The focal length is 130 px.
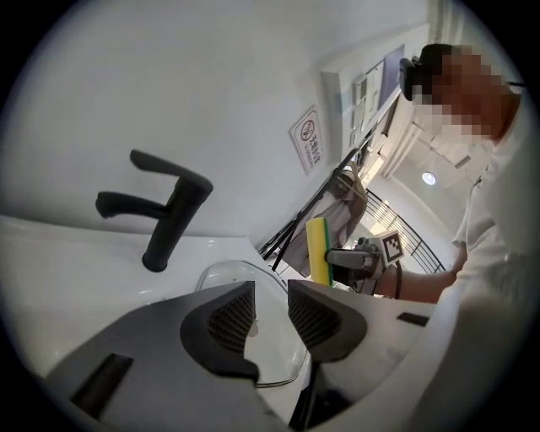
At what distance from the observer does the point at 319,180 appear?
0.60m

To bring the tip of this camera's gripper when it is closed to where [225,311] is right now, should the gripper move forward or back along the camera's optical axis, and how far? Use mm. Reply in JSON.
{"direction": "back", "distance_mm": 48}

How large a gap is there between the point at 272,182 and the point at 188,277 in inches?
13.32

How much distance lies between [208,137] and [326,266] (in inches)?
13.14

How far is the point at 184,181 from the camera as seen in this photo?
12.7 centimetres

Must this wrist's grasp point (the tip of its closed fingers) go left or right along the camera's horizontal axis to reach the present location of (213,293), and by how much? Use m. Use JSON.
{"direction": "left", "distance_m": 0.043}

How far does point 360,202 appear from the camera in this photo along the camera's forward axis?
76.1 centimetres

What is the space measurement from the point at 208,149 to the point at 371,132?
2.20 meters

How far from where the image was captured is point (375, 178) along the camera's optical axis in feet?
12.79

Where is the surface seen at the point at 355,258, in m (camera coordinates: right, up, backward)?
(0.171, -0.082, -0.214)

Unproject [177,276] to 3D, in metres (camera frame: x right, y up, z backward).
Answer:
(-0.167, -0.111, -0.195)

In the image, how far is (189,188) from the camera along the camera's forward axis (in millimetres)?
132

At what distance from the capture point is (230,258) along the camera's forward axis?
35.2 cm

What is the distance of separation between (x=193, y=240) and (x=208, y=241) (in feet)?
0.15

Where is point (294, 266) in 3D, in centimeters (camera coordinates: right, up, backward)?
(18.5, -35.0, -86.0)

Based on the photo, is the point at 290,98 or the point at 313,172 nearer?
the point at 290,98

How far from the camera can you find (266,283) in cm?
37.5

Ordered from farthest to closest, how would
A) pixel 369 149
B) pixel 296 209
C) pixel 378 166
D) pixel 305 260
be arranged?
pixel 378 166 > pixel 369 149 > pixel 305 260 > pixel 296 209

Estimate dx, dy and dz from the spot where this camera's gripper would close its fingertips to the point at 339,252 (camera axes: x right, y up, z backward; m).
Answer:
(0.133, -0.018, -0.118)

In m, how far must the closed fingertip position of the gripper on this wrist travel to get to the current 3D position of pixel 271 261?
0.67

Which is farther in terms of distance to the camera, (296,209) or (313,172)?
(296,209)

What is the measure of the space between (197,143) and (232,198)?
165mm

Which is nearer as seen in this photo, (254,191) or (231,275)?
(231,275)

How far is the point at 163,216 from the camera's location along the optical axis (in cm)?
13.1

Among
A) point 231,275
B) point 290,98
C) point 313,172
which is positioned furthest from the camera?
point 313,172

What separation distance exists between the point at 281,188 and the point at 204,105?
343 mm

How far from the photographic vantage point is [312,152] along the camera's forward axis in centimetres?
42.7
